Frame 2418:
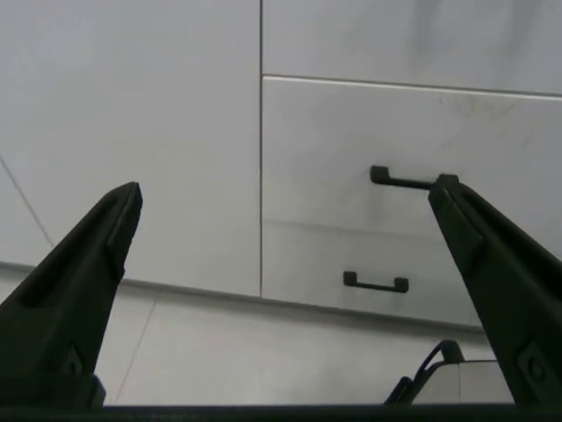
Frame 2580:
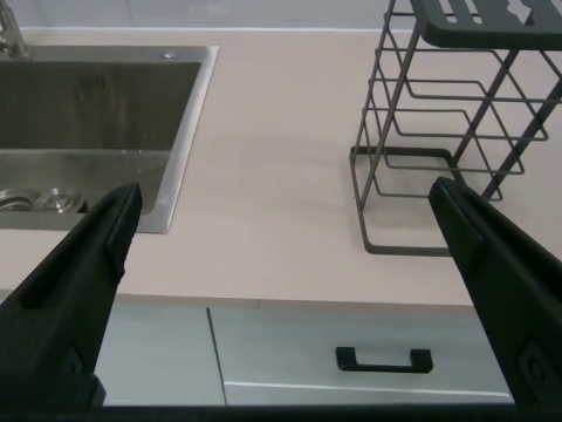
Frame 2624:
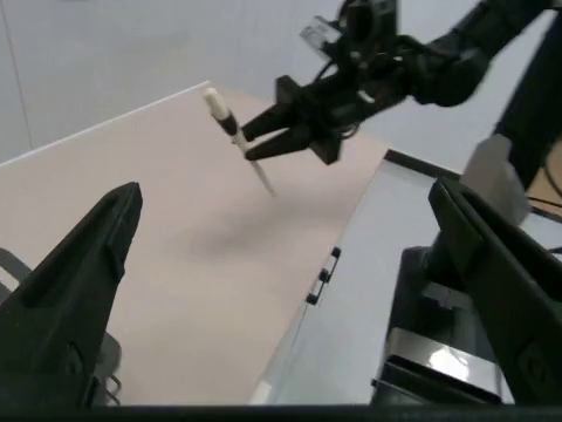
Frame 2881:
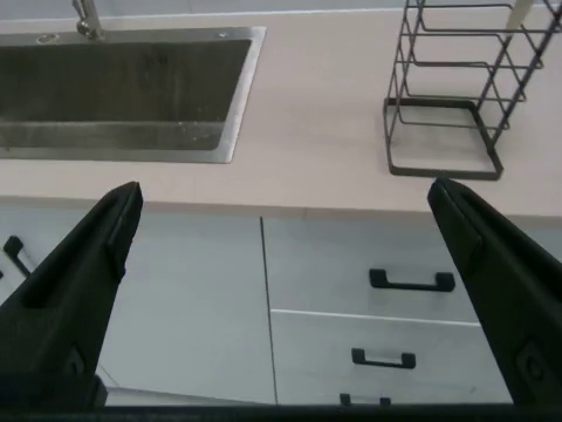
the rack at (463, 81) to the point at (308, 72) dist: 22.1 cm.
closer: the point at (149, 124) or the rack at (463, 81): The rack at (463, 81).
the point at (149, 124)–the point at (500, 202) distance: 66.8 cm.
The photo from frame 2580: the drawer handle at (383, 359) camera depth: 40.2 cm.
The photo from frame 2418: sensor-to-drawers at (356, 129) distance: 42.8 cm.
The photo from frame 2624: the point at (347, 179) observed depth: 87.0 cm.
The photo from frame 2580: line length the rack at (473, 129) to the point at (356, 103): 17.1 cm.
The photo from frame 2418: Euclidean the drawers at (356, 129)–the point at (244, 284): 34.3 cm.
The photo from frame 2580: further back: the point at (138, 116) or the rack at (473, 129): The point at (138, 116).
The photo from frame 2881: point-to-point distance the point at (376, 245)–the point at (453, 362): 35.3 cm.
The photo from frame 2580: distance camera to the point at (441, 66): 61.0 cm.
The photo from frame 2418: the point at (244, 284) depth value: 65.1 cm.
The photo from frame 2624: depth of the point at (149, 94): 97.1 cm.
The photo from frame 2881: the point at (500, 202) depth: 37.5 cm.
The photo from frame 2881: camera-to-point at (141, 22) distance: 79.1 cm.
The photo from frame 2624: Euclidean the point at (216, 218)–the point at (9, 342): 59.8 cm.
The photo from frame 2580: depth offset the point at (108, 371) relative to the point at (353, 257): 8.7 cm.
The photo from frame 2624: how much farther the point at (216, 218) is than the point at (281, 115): 19.1 cm.
